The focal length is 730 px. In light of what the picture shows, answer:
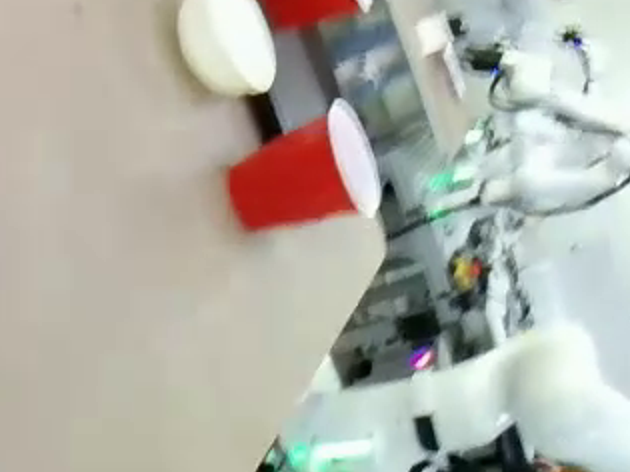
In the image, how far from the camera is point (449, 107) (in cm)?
253.3

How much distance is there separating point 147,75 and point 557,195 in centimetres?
192.5

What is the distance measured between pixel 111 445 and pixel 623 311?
2.160 m

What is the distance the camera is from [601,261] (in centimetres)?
231.4

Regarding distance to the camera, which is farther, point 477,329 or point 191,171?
point 477,329

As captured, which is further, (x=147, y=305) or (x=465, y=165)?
(x=465, y=165)

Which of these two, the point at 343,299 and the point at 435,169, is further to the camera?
the point at 435,169

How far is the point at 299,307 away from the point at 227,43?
0.825 feet

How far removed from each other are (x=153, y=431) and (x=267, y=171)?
0.842ft

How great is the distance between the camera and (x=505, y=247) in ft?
8.722

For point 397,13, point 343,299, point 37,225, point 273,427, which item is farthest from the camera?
point 397,13

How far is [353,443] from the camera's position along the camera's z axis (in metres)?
0.885

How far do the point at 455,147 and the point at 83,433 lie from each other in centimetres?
220.0

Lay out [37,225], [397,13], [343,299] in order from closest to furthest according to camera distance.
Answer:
[37,225] < [343,299] < [397,13]

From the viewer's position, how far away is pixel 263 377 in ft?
1.881

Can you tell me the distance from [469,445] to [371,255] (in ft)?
0.900

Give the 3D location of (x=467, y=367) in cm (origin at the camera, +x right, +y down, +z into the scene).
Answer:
(19.3, 16.2, 89.4)

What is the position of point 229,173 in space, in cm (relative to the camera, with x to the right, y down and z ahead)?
(-7.4, -5.6, 63.0)

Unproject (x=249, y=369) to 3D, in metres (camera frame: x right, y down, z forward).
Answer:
(-0.051, 0.103, 0.555)

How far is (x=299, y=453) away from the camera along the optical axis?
0.843 m

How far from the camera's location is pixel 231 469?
1.588 ft

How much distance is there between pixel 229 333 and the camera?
548mm

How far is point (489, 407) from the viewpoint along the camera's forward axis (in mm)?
858
